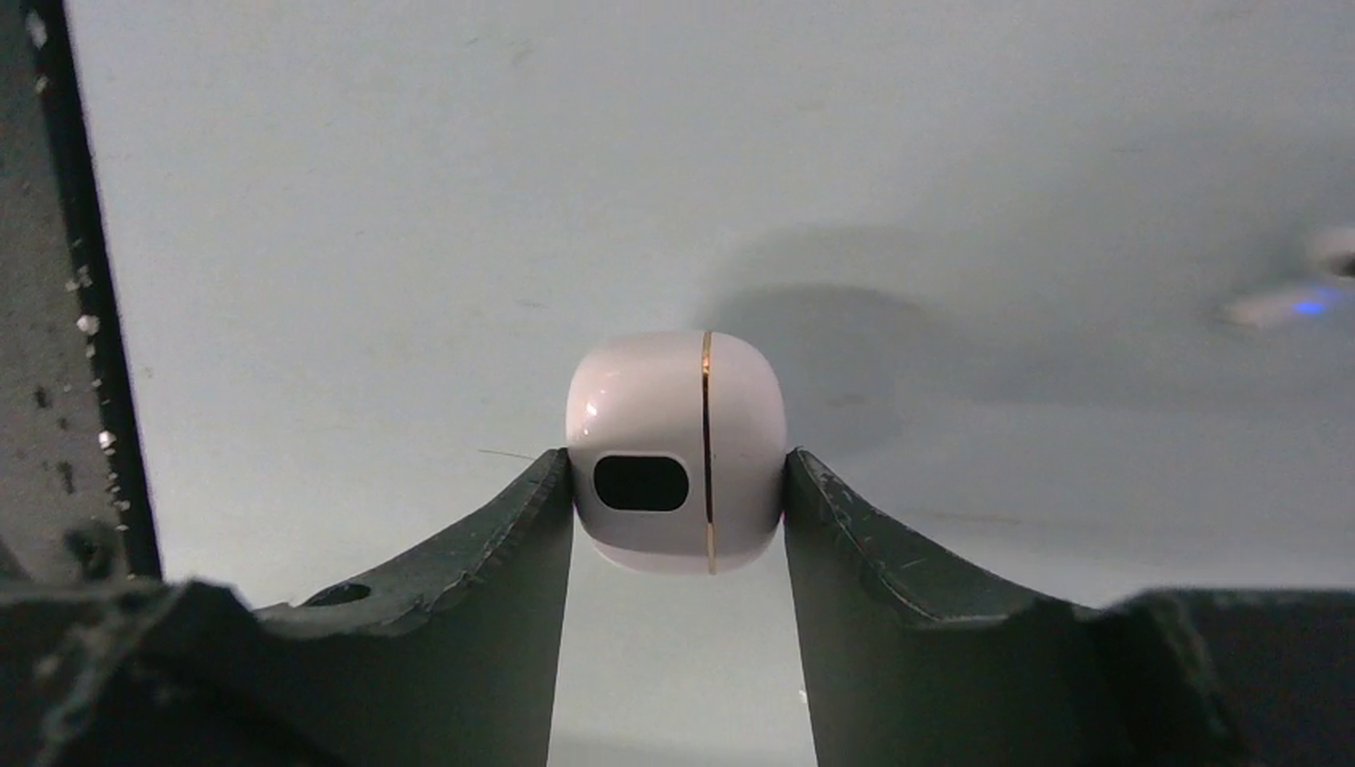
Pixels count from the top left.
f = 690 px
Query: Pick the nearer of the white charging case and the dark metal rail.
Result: The white charging case
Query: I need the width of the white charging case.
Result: 4.4 centimetres
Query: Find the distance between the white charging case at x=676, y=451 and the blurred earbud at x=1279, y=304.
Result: 13.9 centimetres
